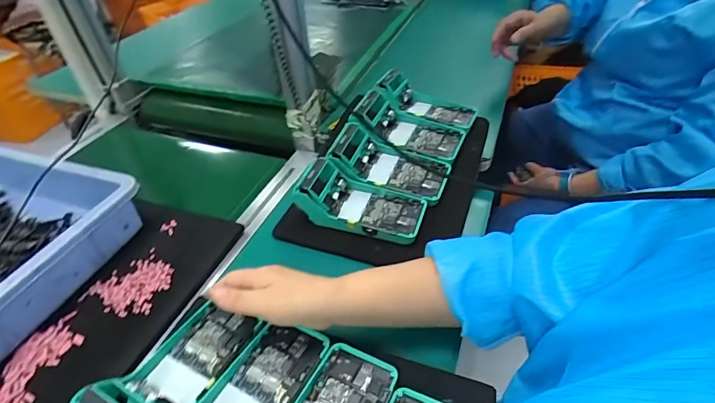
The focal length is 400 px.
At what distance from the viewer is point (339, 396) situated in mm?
371

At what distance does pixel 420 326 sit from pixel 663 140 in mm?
529

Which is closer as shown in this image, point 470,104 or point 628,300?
point 628,300

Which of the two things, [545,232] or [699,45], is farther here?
[699,45]

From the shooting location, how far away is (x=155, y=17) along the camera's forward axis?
208.2cm

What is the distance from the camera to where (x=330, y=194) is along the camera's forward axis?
1.793 feet

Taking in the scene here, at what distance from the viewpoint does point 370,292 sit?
0.385m

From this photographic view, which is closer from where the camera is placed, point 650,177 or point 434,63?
point 650,177

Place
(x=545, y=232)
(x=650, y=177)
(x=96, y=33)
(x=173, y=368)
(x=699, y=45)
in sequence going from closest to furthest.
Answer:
(x=545, y=232) < (x=173, y=368) < (x=699, y=45) < (x=650, y=177) < (x=96, y=33)

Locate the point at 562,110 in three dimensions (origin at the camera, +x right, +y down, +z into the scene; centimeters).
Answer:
(40.9, -18.2, 79.6)

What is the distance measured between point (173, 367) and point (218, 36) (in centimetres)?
117.1

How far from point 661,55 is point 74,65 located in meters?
0.990

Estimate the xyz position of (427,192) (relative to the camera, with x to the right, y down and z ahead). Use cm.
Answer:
(9.7, -1.3, 55.1)

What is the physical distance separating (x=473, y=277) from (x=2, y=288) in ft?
1.500

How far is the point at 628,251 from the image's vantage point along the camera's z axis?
0.276 meters

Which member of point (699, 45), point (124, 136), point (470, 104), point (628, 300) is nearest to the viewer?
point (628, 300)

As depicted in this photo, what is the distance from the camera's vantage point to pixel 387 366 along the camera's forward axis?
0.383 m

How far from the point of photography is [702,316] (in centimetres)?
20.4

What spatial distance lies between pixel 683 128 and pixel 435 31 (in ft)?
1.786

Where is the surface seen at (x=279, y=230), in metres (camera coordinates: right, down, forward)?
(-0.107, 0.040, 0.550)

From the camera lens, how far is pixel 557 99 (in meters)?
0.819

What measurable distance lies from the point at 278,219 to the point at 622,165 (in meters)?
0.580

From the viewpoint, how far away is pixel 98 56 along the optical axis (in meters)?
0.741
